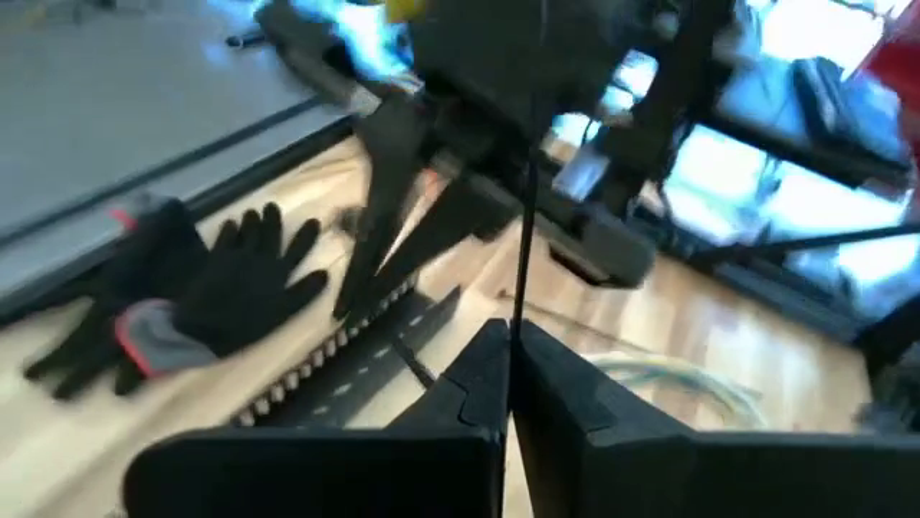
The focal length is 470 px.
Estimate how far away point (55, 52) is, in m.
2.349
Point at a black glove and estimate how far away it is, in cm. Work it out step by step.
Location: (158, 261)
Endpoints: (68, 397), (190, 218)
Apparent size = √((190 - 68)² + (397 - 218)²) = 217 px
Physical size ≈ 17.7 cm
Distance from the camera = focal length · physical size / apparent size = 470 · 17.7 / 217 = 38.3 cm
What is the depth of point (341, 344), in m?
0.436
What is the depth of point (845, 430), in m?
0.506
